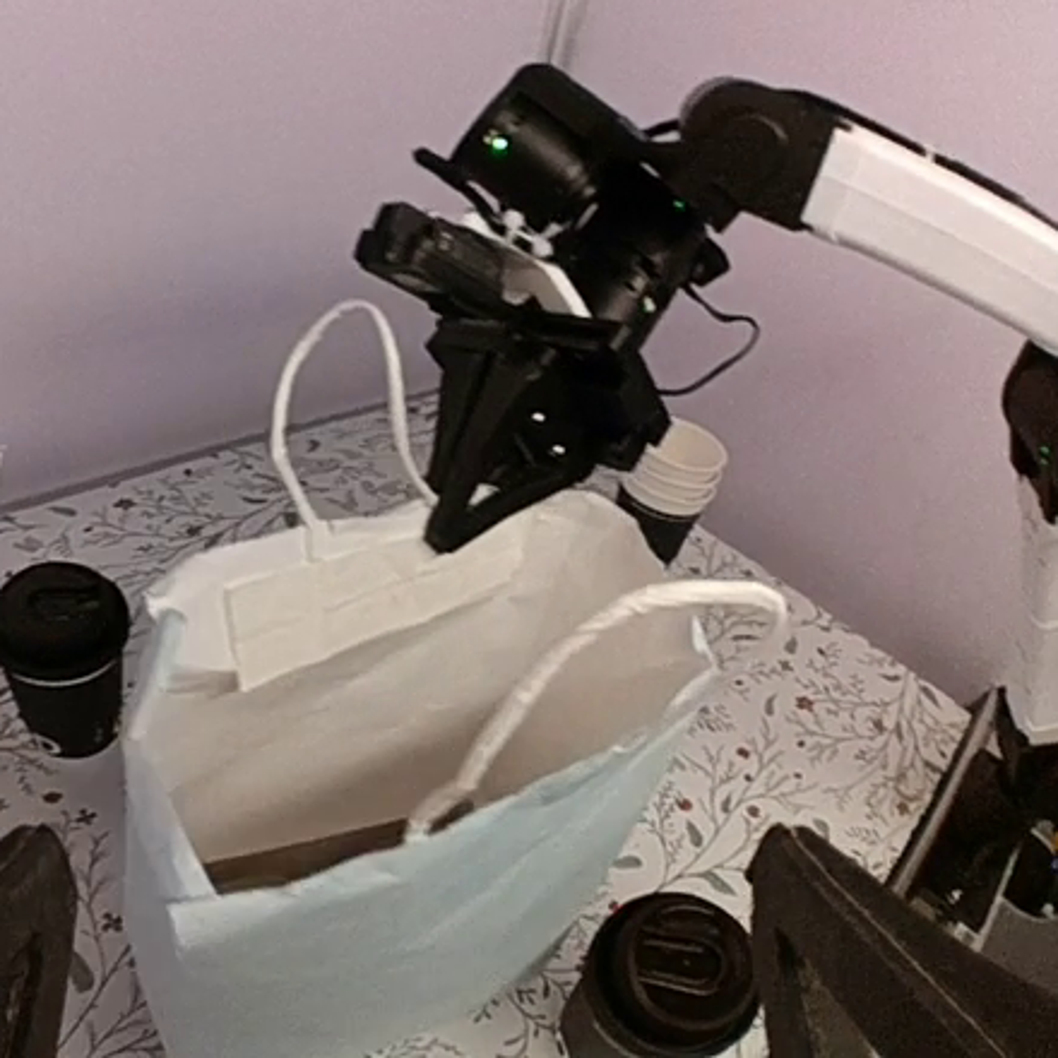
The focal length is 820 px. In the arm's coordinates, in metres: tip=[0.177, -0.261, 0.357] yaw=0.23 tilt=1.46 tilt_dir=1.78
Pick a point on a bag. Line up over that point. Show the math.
Bag: at (311, 984)
Spot straight below the gripper: below the image
Gap right in the image ≈ -0.001 m
Gap up in the image ≈ 0.059 m
Image right, in the arm's axes = (cos(yaw), sin(yaw)) = (cos(0.23), sin(0.23)) = (0.974, 0.228)
Image up, in the arm's axes = (-sin(yaw), cos(yaw)) = (-0.228, 0.974)
Move = gap right * image right + gap up * image up = -0.001 * (0.974, 0.228) + 0.059 * (-0.228, 0.974) = (-0.014, 0.057) m
Target = tip + move = (0.177, -0.261) + (-0.014, 0.057) = (0.163, -0.204) m
Length of the move = sqrt((-0.014)^2 + 0.057^2) = 0.059 m
Lined up before the move (within 0.02 m)? 0.059 >= 0.02, so no
